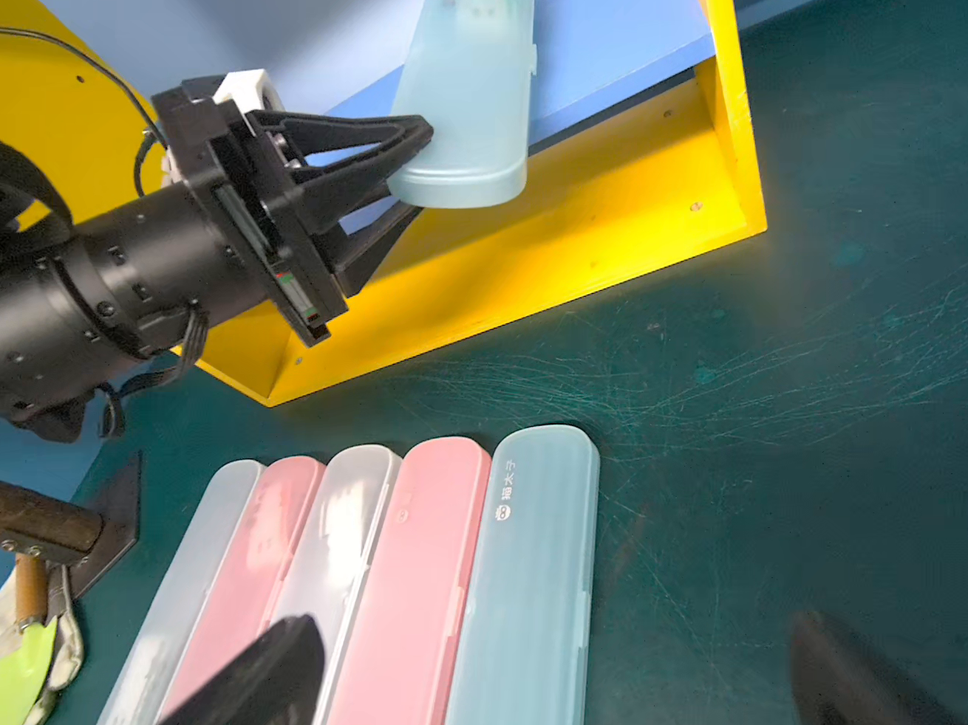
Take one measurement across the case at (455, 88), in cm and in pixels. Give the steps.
Actual size ≈ 7.4 cm
Opposite edges: (399, 84), (530, 95)
Apparent size = √((530 − 399)² + (95 − 84)²) = 131 px
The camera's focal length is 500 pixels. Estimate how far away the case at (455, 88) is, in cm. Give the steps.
Depth = focal length × actual size ÷ apparent size = 500 × 7.4 ÷ 131 = 28.2 cm
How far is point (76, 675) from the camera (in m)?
0.461
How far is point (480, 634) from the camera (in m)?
0.292
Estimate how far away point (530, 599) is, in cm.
28.9
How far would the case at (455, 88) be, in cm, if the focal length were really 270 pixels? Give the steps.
Depth = focal length × actual size ÷ apparent size = 270 × 7.4 ÷ 131 = 15.3 cm
